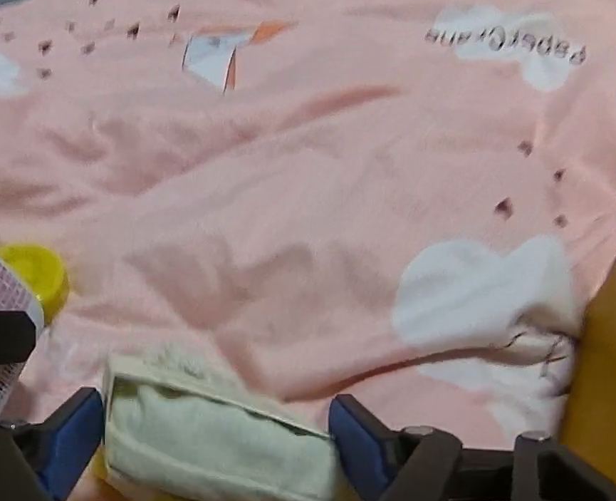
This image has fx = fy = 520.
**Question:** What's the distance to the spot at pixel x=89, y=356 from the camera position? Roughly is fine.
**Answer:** approximately 226 mm

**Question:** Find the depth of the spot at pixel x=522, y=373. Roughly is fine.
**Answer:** approximately 247 mm

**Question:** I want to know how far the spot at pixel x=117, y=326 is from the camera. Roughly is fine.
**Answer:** approximately 244 mm

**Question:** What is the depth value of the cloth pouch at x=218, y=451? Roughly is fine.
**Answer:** approximately 113 mm

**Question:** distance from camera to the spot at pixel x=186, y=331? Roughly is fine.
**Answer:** approximately 259 mm

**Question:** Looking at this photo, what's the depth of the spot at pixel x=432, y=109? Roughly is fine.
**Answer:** approximately 365 mm

